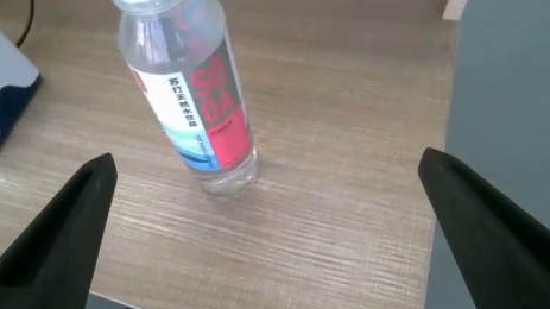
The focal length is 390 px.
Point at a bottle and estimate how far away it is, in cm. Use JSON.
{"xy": [174, 46], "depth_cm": 18.6}
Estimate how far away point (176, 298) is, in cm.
29.7
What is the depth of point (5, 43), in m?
0.380
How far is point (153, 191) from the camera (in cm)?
34.5
